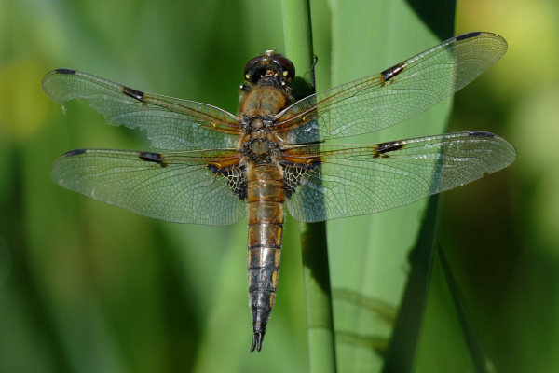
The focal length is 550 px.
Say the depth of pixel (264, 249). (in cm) 8 cm.
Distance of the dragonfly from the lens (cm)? 9 cm.
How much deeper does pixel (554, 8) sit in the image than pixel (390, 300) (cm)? 3 cm.
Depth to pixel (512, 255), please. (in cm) 10 cm.
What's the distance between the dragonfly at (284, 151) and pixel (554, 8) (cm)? 6 cm.
